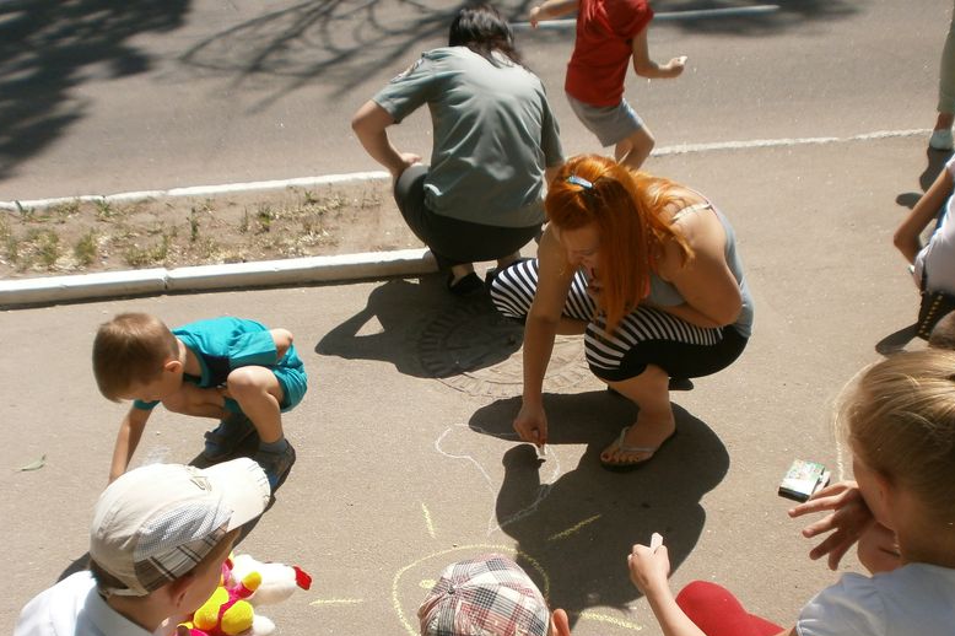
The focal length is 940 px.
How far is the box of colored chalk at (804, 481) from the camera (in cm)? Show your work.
Opposite edges: (786, 472), (826, 485)
True size ≈ 14.5 cm
Apparent size = sqrt((826 - 786)^2 + (485 - 472)^2) = 42 px
Distance from the camera = focal length * true size / apparent size = 940 * 14.5 / 42 = 324.5 cm
